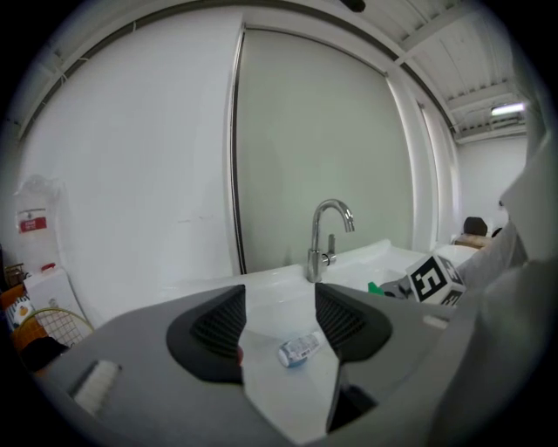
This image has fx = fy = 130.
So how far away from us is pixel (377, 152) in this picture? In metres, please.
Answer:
approx. 0.714 m
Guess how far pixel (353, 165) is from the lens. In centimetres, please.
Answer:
approx. 65.9 cm
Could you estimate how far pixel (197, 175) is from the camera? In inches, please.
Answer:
approx. 13.3 in
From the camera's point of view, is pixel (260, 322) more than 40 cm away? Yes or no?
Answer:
no
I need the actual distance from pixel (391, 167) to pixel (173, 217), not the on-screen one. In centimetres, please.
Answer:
approx. 128.3 cm
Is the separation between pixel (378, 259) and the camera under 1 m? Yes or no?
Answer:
yes
